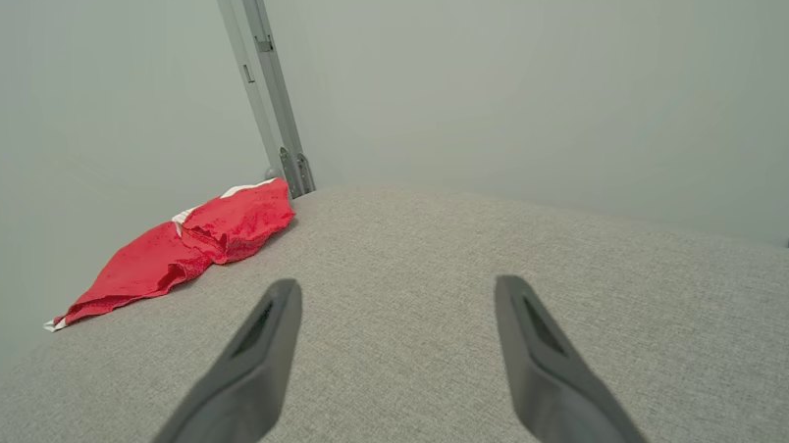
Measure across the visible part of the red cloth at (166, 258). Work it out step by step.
True span ≈ 23.0 cm
Opposite edges: (71, 305), (287, 200)
Apparent span = √((287 - 71)² + (305 - 200)²) = 240 px
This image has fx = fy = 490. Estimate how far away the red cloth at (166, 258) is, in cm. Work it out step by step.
Depth = focal length × true span / apparent span = 490 × 23.0 / 240 = 47.0 cm
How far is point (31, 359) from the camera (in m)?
0.409
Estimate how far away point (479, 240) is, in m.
0.403
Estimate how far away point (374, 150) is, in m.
1.013
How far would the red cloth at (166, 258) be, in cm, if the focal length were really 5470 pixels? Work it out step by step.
Depth = focal length × true span / apparent span = 5470 × 23.0 / 240 = 524.2 cm
